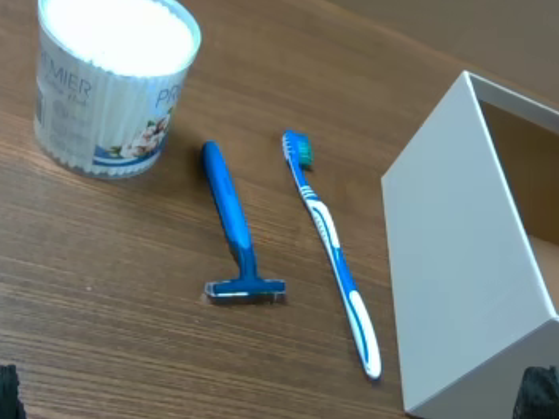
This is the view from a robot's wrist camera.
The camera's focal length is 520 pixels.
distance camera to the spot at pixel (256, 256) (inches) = 11.6
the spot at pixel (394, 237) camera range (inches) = 13.4
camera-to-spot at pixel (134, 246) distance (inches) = 10.5
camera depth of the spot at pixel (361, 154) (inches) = 15.9
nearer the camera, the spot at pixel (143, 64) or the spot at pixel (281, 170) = spot at pixel (143, 64)
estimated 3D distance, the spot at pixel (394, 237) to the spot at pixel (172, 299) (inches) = 6.2
